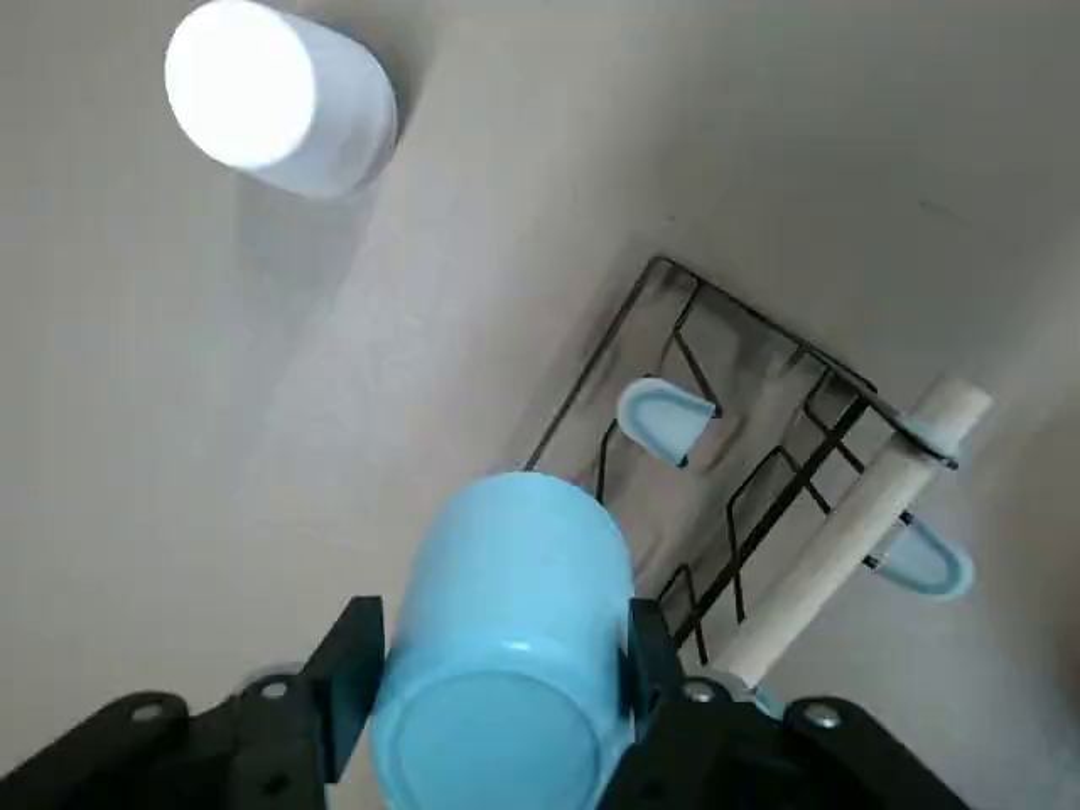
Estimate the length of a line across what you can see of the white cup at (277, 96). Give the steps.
Physical span: about 10.0 cm
Opposite edges: (167, 50), (394, 146)
Apparent span = sqrt((394 - 167)^2 + (146 - 50)^2) = 246 px
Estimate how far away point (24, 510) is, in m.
0.380
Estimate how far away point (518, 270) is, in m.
0.329
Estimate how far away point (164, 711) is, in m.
0.100
